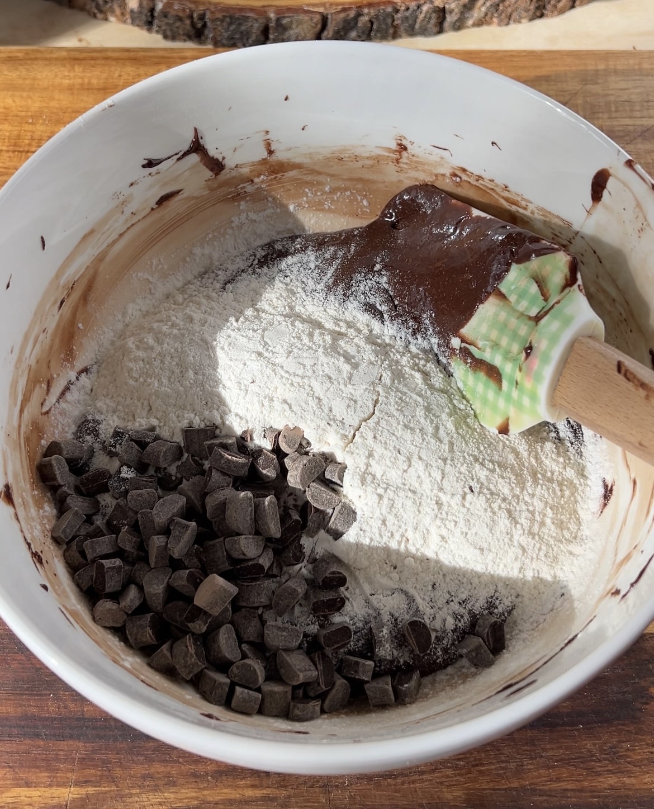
distance between pixel (502,264) and the chocolate chip pile at pixel (229,566)	5.2 inches
distance camera to the white flour pile at pixel (387,439)	12.5 inches
the chocolate chip pile at pixel (229,566) camera range	12.0 inches
camera-to-pixel (373,540) distance	12.3 inches
range to pixel (502,264)	12.9 inches
Euclidean pixel (373,540)–the white flour pile at pixel (387,439)	1.3 inches
pixel (484,601) camera range	12.3 inches
